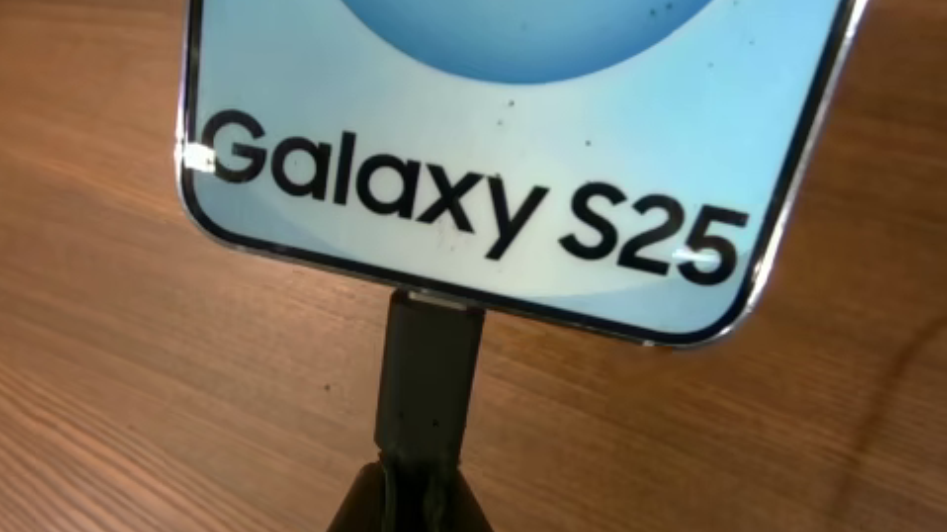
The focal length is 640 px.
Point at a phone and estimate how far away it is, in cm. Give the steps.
Location: (509, 84)
Endpoints: (178, 124), (819, 124)
Size in pixels = 819 - 178 = 641 px
Physical size ≈ 7.1 cm
Distance from the camera = focal length * physical size / size in pixels = 640 * 7.1 / 641 = 7.1 cm
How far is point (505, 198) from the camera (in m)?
0.07
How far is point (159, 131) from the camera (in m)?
0.42
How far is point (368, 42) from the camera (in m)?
0.07
